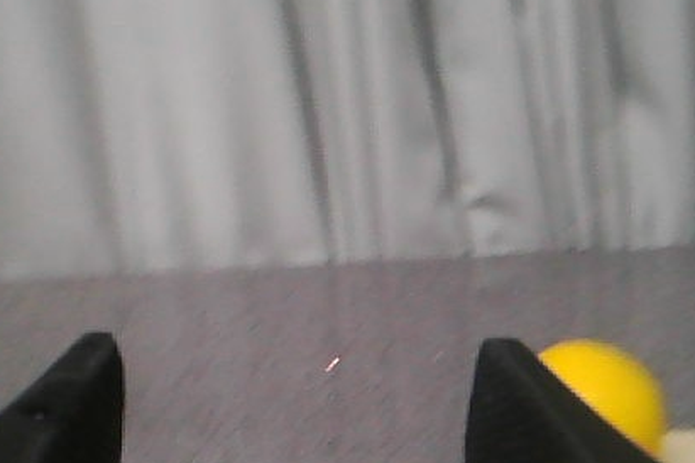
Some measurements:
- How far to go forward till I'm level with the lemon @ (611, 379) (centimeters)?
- 22.3 cm in the pointing direction.
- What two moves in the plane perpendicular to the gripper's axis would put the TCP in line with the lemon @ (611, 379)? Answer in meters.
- Shift 0.144 m right and 0.158 m down.
